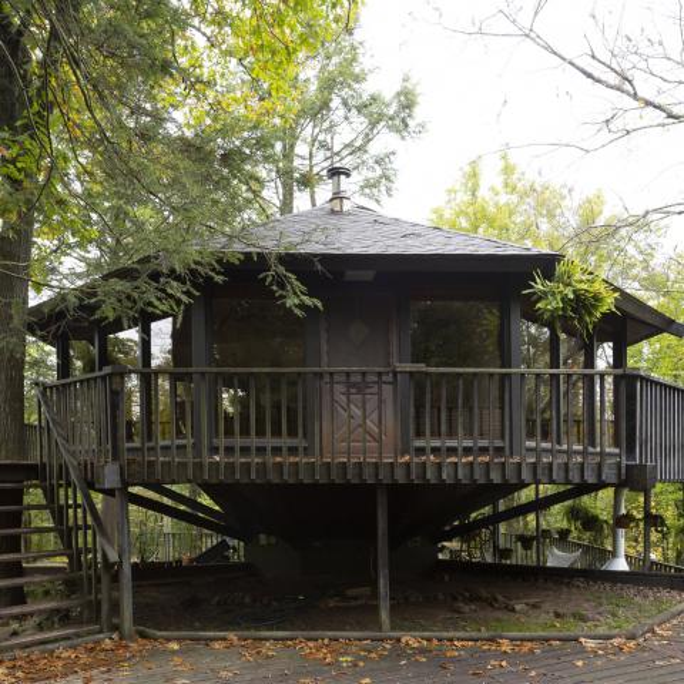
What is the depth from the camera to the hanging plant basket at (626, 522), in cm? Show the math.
Opposite edges: (614, 521), (637, 521)
True span across the view ~ 33.6 cm
Span in the image = 637 - 614 = 23 px
Focal length ~ 700 px
Depth = focal length * true span / span in the image = 700 * 33.6 / 23 = 1022.6 cm
